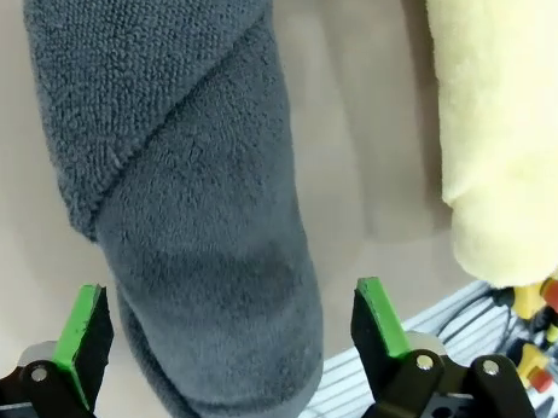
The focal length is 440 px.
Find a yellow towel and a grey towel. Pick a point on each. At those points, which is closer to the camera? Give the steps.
Yellow towel: pixel (498, 80), depth ≈ 16.1 cm
Grey towel: pixel (179, 214), depth ≈ 13.2 cm
Comparison: 13.2 < 16.1
Answer: grey towel
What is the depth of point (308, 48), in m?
0.195
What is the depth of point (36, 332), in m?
0.218
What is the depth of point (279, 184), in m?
0.149
